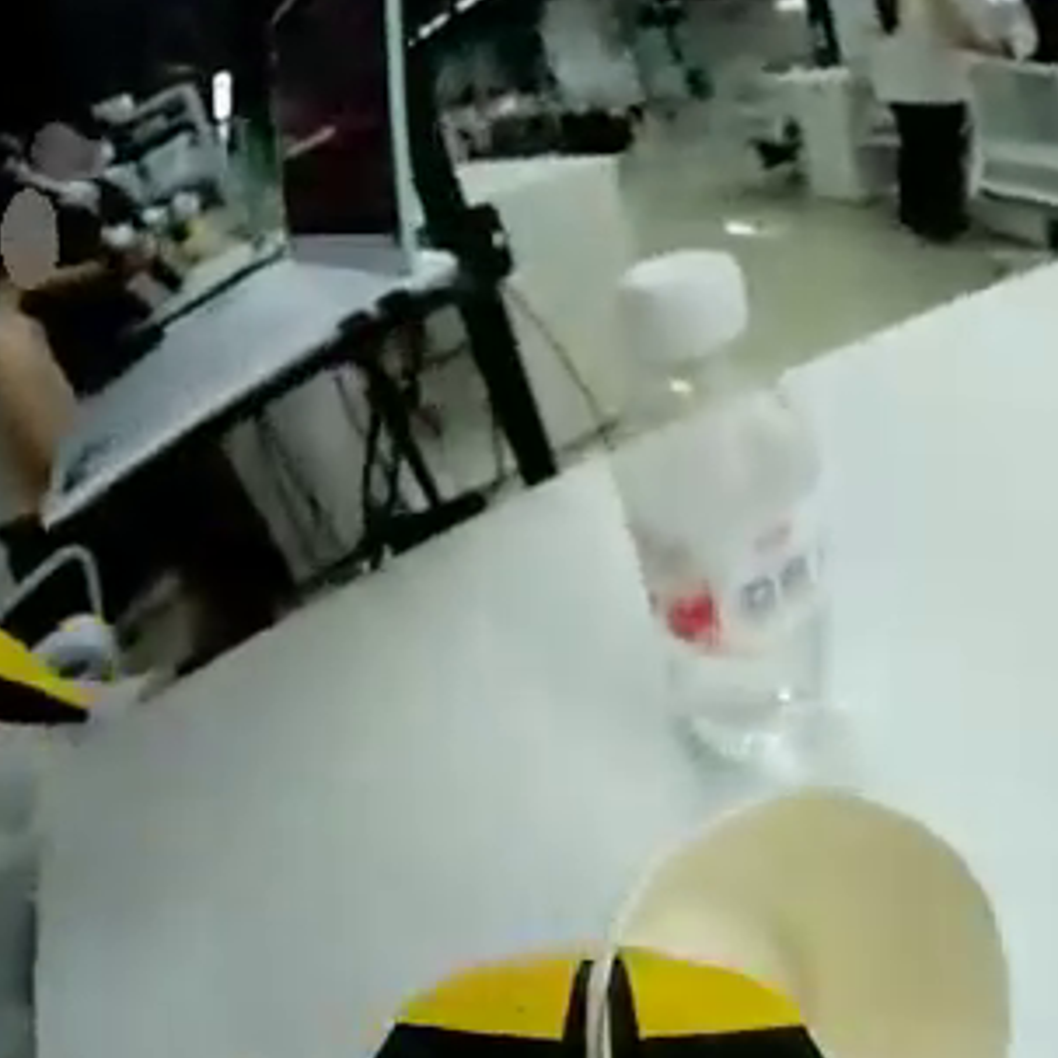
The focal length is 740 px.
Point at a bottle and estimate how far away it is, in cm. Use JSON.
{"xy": [714, 462], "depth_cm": 18.8}
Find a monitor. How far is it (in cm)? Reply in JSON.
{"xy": [333, 36], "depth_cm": 34.4}
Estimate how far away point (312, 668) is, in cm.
38.4
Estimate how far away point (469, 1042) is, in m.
0.075
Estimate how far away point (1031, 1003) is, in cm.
17.0
